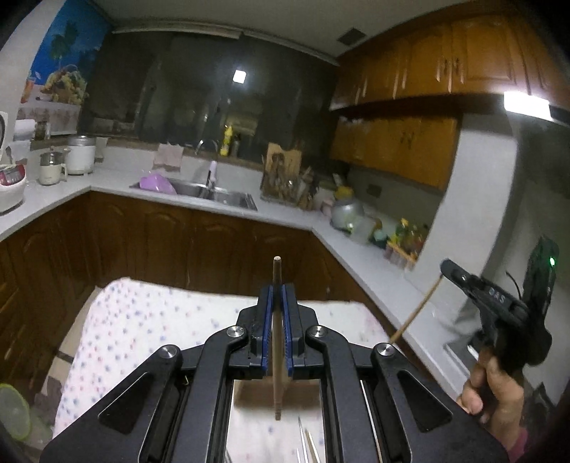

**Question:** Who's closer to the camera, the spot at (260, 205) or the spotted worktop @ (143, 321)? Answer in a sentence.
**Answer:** The spotted worktop @ (143, 321) is closest.

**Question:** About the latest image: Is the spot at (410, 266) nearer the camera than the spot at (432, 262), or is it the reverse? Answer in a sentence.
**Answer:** The nearer one is the spot at (432, 262).

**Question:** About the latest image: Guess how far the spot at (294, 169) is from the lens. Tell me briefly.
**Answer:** Approximately 63.6 inches.

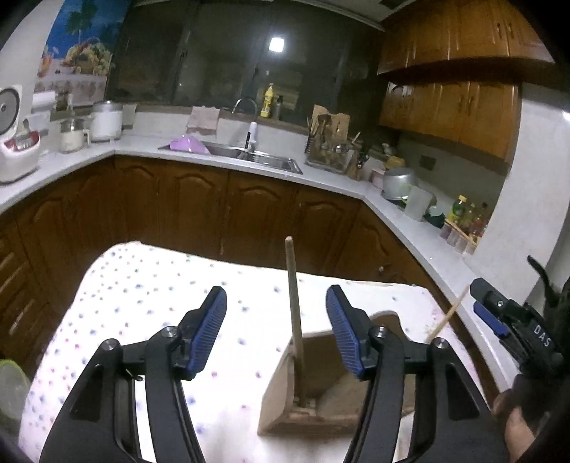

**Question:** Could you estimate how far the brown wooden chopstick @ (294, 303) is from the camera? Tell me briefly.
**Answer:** Close to 5.5 inches.

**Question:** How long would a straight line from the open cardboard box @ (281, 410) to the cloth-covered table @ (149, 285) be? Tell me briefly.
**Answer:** About 12.4 inches, straight-line.

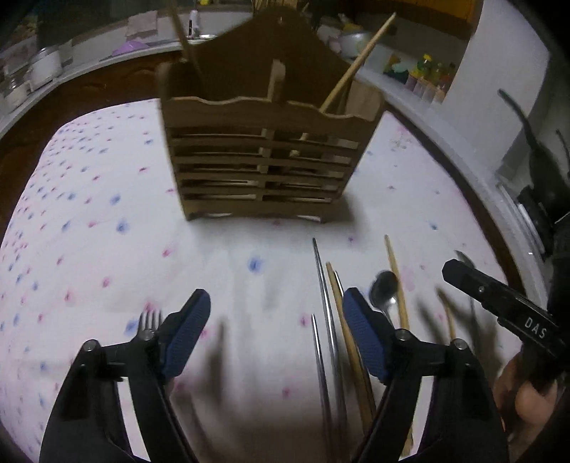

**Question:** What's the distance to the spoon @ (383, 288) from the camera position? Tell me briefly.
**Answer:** Around 6.8 inches.

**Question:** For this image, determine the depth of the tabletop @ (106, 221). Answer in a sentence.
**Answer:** Its depth is about 6.9 inches.

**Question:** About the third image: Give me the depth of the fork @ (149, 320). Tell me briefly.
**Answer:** 5.4 inches from the camera.

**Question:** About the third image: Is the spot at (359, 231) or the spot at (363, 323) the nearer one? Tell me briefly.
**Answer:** The spot at (363, 323), it seems.

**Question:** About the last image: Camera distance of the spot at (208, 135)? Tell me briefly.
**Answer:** About 5.1 inches.

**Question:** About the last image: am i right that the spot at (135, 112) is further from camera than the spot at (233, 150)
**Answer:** yes

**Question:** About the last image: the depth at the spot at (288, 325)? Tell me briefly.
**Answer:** 6.1 inches.

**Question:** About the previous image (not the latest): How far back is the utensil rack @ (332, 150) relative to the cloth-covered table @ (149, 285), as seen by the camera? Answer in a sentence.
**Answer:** Depth difference is 40.1 inches.

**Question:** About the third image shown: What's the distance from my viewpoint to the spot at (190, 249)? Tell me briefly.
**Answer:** Around 7.0 inches.

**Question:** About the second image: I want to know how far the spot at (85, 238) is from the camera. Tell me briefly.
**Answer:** 33.0 inches, roughly.

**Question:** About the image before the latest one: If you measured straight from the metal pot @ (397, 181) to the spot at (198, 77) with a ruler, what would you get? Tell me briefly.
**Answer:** Around 65.2 inches, point to point.

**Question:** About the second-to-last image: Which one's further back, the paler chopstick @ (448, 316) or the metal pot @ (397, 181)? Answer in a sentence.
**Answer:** The metal pot, it's more distant.

